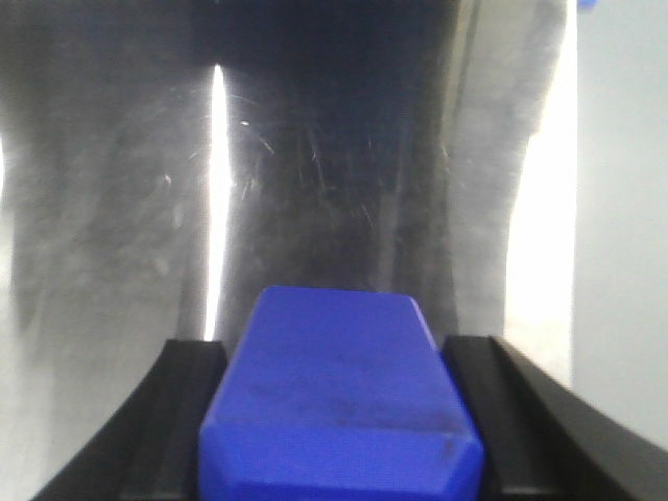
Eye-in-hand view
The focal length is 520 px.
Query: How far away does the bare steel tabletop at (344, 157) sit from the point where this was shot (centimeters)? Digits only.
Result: 25.6
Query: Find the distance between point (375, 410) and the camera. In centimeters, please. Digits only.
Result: 8.2
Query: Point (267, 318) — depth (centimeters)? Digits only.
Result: 11.4
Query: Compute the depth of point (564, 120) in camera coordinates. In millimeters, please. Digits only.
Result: 261
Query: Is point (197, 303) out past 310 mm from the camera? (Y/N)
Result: N
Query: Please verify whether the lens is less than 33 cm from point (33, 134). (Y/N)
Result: Y
